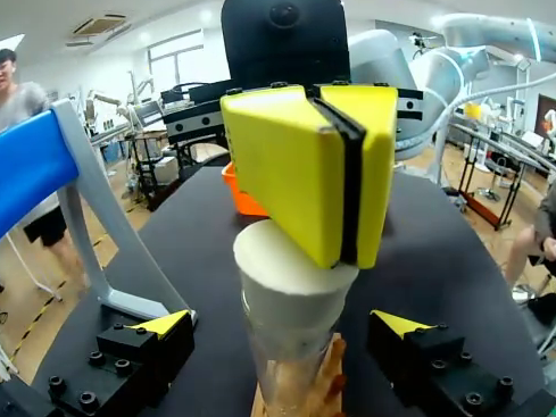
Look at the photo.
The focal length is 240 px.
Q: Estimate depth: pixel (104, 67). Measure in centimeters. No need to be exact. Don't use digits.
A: Three hundred fifty-two centimetres.
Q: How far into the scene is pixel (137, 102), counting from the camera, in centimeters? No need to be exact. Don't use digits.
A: Two hundred forty-five centimetres.
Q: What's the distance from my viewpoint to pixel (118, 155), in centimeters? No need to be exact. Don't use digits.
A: Three hundred ninety-six centimetres.
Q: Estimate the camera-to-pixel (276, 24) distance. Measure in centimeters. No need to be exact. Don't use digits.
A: Ten centimetres.
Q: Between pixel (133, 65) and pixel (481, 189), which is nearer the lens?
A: Pixel (481, 189).
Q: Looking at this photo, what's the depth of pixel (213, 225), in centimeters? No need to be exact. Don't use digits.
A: Forty-three centimetres.
